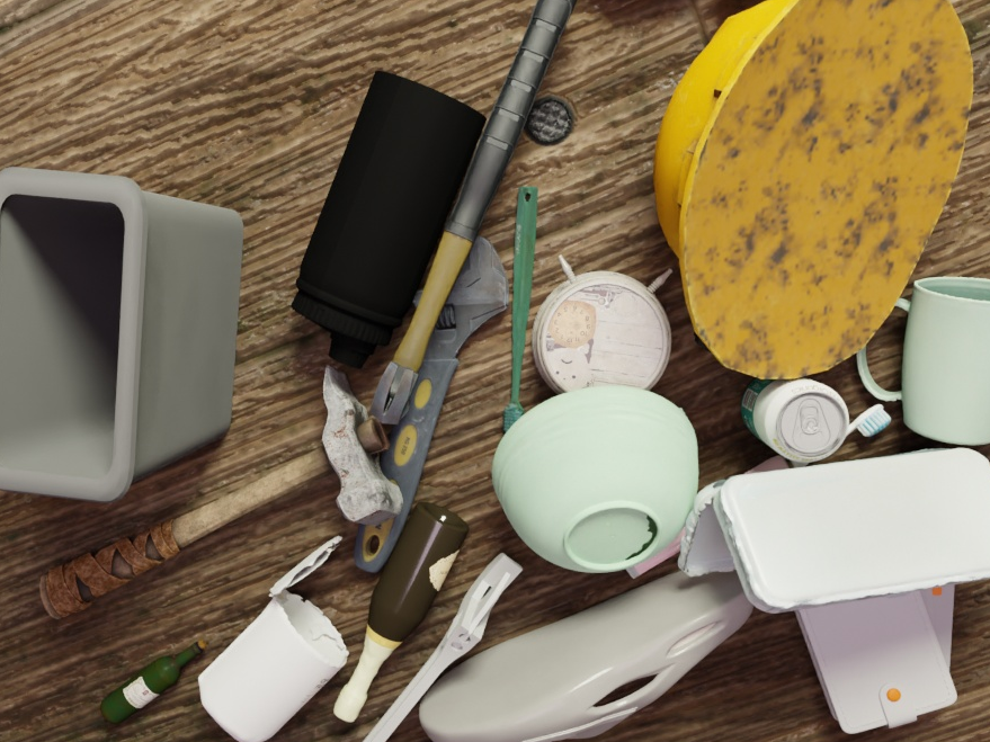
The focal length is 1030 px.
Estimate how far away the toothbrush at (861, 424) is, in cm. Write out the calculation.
Edge pixels: (628, 571), (887, 412)
Physical size across the line of sight ≈ 22.7 cm
Size in pixels = √((887 - 628)² + (571 - 412)²) = 304 px
Depth = focal length · physical size / size in pixels = 1030 · 22.7 / 304 = 76.9 cm
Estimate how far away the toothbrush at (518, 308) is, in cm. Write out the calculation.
Edge pixels: (529, 187), (513, 423)
Physical size across the line of sight ≈ 17.9 cm
Size in pixels = √((529 - 513)² + (423 - 187)²) = 237 px
Depth = focal length · physical size / size in pixels = 1030 · 17.9 / 237 = 77.8 cm
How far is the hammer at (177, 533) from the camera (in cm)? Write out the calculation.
Edge pixels: (51, 618), (355, 396)
Physical size across the line of sight ≈ 29.4 cm
Size in pixels = √((355 - 51)² + (618 - 396)²) = 376 px
Depth = focal length · physical size / size in pixels = 1030 · 29.4 / 376 = 80.5 cm
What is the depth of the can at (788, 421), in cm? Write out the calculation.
Edge pixels: (743, 419), (850, 420)
Physical size across the line of sight ≈ 7.4 cm
Size in pixels = √((850 - 743)² + (420 - 419)²) = 107 px
Depth = focal length · physical size / size in pixels = 1030 · 7.4 / 107 = 71.2 cm
